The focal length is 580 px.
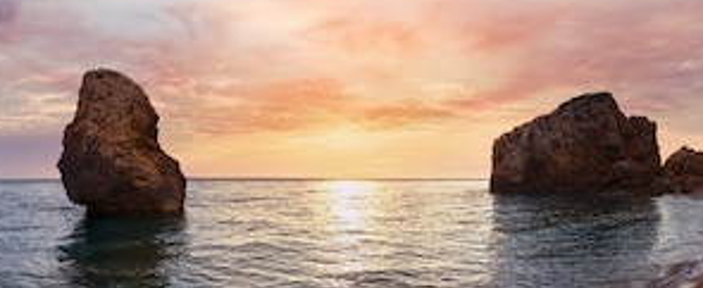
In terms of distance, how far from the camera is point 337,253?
31.1m

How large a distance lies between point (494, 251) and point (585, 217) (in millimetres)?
24009

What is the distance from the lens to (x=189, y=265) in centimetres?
2542

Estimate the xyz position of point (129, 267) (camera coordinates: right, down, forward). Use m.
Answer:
(-9.96, 5.57, 24.38)

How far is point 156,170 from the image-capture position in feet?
164

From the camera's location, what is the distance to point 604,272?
25127mm

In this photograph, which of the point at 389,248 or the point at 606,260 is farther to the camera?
the point at 389,248

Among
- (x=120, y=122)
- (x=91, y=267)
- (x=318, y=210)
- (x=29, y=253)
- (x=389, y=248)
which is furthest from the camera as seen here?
(x=318, y=210)

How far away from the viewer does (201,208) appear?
68078mm

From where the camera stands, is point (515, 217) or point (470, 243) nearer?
point (470, 243)

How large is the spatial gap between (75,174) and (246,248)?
82.2 ft

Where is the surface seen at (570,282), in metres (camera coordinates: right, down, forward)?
(7.66, 5.12, 23.00)

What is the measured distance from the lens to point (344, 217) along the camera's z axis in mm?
61140

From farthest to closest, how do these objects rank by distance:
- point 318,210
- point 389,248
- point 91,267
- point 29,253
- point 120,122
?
1. point 318,210
2. point 120,122
3. point 389,248
4. point 29,253
5. point 91,267

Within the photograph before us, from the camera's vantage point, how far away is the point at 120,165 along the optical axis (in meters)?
47.0

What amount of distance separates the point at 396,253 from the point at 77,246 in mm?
18094

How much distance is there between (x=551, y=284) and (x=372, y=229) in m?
24.6

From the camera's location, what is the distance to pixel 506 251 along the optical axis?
3235cm

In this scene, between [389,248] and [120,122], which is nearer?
[389,248]

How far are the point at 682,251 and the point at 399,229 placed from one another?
64.8 feet

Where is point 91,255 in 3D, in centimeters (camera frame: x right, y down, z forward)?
(-1339, 578, 2767)

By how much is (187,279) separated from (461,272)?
445 inches

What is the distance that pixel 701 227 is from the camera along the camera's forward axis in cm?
4208
